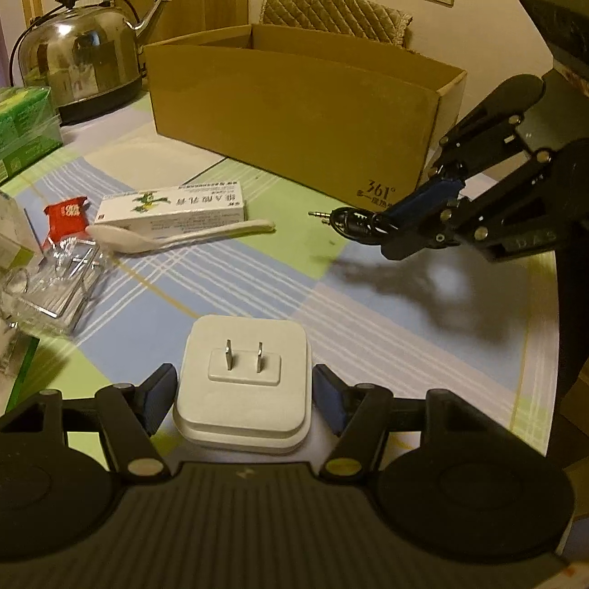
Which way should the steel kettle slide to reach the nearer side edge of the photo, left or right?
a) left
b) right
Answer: a) left
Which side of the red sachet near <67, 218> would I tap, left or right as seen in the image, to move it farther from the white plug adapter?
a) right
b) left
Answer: a) right
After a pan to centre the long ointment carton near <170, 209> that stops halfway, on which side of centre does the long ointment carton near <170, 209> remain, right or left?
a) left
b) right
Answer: a) left
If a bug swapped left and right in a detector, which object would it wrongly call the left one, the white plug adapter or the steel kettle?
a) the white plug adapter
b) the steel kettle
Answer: a) the white plug adapter
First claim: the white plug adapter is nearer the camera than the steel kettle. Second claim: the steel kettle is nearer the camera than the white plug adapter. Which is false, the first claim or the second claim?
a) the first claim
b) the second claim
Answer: b) the second claim
